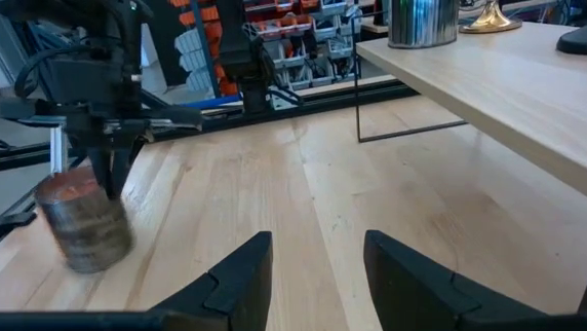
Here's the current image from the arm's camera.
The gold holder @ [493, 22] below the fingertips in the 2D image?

Nope.

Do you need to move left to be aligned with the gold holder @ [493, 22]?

nope

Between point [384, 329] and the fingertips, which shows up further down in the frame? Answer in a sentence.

In the frame, point [384, 329] appears further down.

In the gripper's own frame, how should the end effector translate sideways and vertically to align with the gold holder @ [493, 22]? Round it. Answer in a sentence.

To line the gripper up with the gold holder @ [493, 22] in its own frame, it should move 23 centimeters to the right and 10 centimeters up.

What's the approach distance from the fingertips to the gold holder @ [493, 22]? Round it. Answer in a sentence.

Along where the gripper points, the separation between its tips and the gold holder @ [493, 22] is 34 centimeters.

